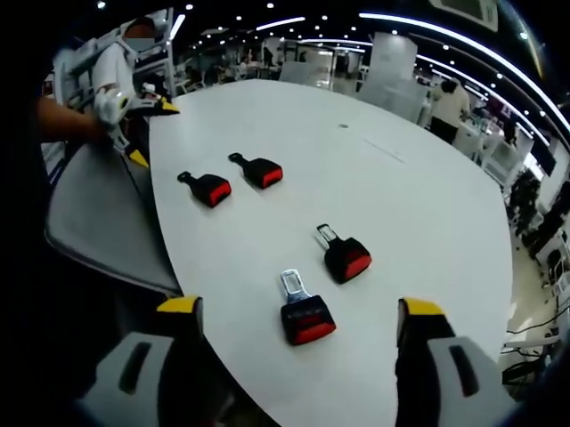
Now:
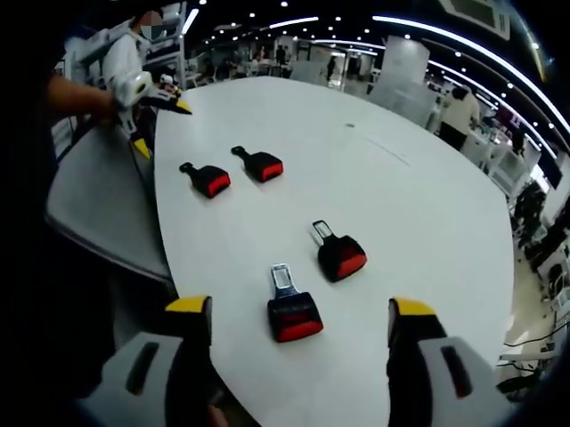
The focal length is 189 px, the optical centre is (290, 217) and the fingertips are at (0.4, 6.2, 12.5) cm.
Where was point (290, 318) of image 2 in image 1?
[304, 322]
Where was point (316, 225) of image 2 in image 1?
[320, 229]
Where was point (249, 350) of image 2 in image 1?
[265, 355]
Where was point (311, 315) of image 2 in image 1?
[324, 317]
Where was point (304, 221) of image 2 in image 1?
[307, 226]
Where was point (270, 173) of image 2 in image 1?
[270, 179]
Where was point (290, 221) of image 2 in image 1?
[293, 227]
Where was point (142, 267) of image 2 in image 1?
[148, 281]
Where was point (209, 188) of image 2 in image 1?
[211, 197]
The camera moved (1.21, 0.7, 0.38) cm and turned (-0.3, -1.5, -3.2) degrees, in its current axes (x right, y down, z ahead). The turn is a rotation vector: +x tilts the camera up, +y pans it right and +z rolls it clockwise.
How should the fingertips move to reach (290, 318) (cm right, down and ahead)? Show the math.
In image 1: (304, 322)
Lens distortion: too large to triangulate
Estimated depth: about 15.9 cm
Right of the camera: about -0.1 cm
Down from the camera: about 9.5 cm
From the fingertips = (right, down, depth) - fingertips = (-0.1, 9.5, 15.9) - (0.4, 6.2, 12.5) = (-0.5, 3.3, 3.4) cm
Would closing now pinch that exact spot? no
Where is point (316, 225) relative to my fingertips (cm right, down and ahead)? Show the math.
In image 1: (320, 229)
Lens distortion: small
Without the rotation = (320, 229) rotated by (0.3, 1.5, 3.2) degrees = (324, 230)
Disparity in x = 324 - 316 = 8 px, too small to triangulate
Estimated depth: about 27.0 cm
Right of the camera = (x - centre x) * depth / focal length = (316 - 290) * 27.0 / 189 = 3.7 cm
Down from the camera = (y - centre y) * depth / focal length = (225 - 217) * 27.0 / 189 = 1.1 cm
From the fingertips = (right, down, depth) - fingertips = (3.7, 1.1, 27.0) - (0.4, 6.2, 12.5) = (3.3, -5.1, 14.5) cm
Would closing now pinch that exact spot? no
